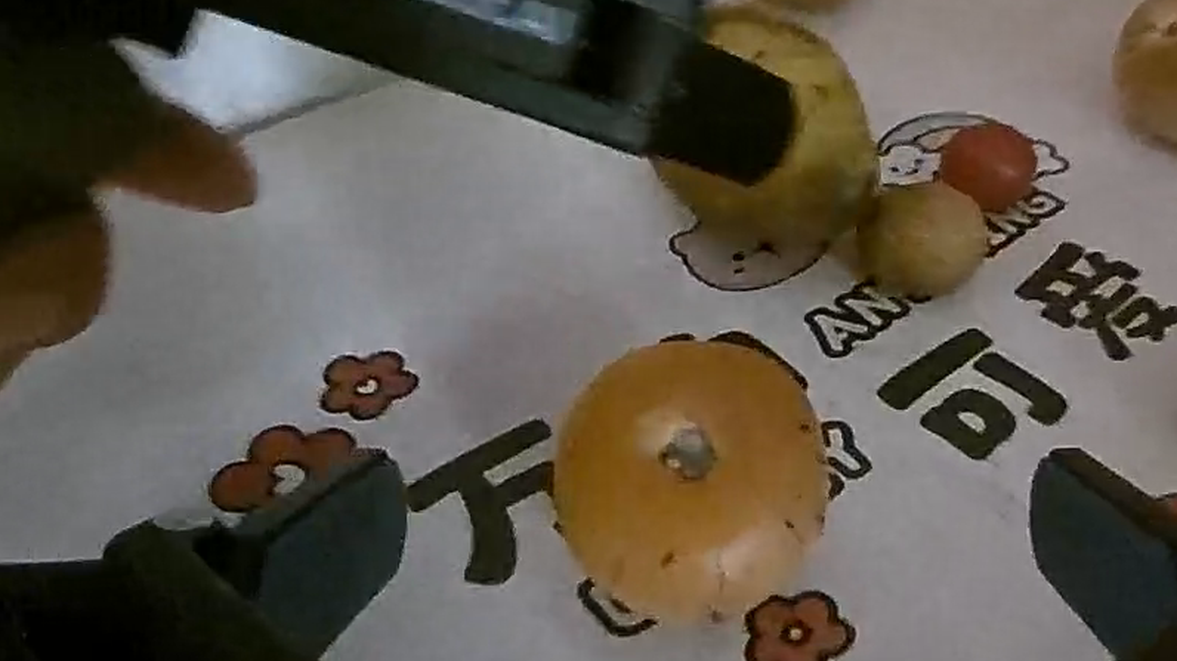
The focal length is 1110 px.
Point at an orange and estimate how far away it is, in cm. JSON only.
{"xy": [685, 488], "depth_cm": 16.8}
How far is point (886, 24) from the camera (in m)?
0.366
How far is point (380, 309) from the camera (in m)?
0.251
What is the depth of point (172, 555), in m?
0.080
